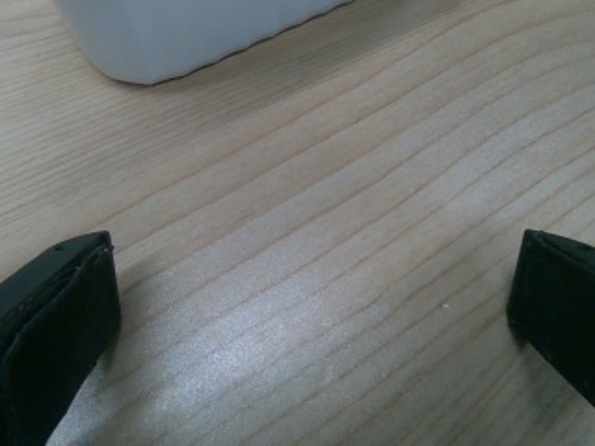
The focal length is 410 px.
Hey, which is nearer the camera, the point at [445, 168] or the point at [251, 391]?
point at [251, 391]
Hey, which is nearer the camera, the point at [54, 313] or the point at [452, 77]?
point at [54, 313]
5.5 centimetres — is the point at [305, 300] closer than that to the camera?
no
